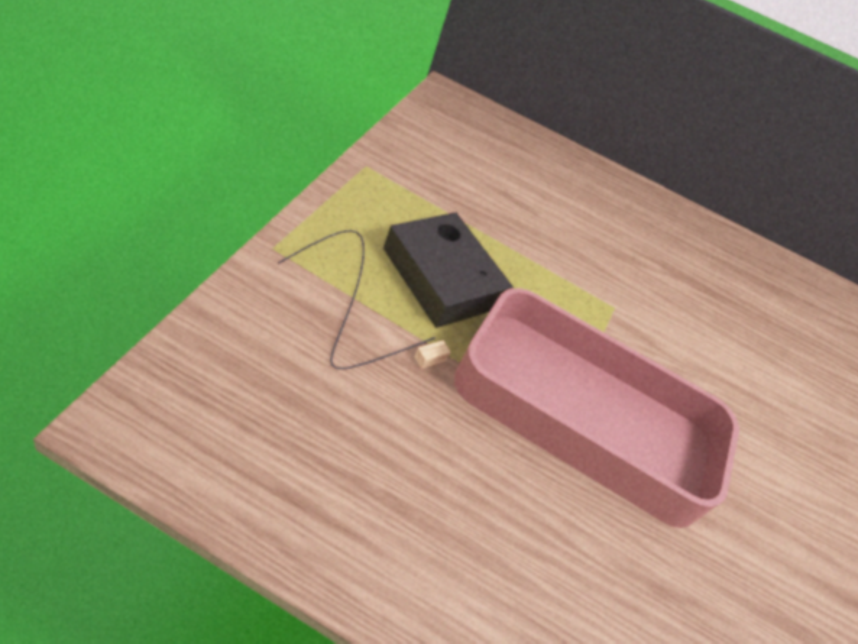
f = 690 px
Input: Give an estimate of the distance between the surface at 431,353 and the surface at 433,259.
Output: 15.5 cm
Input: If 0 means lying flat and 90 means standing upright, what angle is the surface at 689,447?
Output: 0°
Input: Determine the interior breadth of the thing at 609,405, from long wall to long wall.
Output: 17.3 cm
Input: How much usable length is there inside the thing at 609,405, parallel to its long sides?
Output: 35.6 cm
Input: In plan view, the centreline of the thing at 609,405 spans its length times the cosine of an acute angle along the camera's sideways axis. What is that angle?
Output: 27°
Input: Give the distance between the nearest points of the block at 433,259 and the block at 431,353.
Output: 3.8 cm
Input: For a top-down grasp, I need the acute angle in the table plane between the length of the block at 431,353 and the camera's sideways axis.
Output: 30°
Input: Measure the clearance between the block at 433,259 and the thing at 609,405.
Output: 1.1 cm
